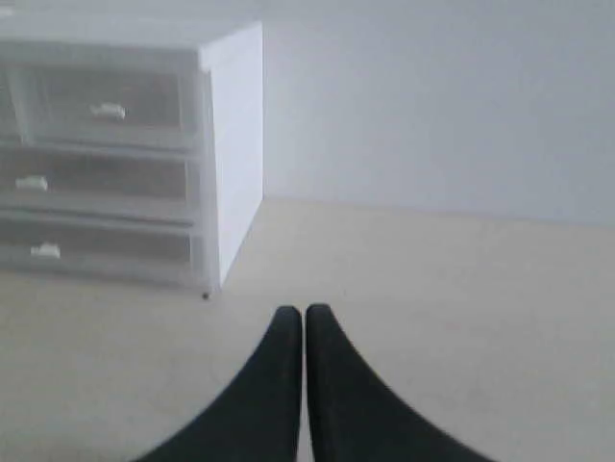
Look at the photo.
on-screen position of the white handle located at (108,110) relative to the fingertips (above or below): above
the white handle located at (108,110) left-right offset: 174 millimetres left
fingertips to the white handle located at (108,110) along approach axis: 334 millimetres
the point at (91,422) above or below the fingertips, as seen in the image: below
